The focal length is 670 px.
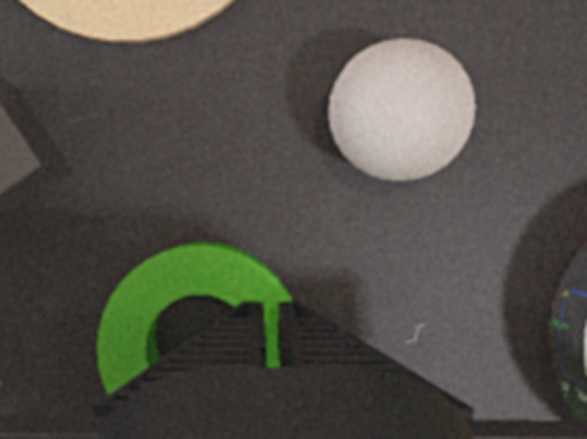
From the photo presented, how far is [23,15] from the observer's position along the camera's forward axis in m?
0.21

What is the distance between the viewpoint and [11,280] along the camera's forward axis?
20.8 cm

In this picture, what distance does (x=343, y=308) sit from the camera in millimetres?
215

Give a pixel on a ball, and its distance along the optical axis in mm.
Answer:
(401,109), 175 mm

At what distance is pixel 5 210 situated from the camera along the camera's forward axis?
0.20 meters

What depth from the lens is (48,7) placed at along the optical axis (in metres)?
0.20

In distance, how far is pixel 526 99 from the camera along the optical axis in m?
0.22
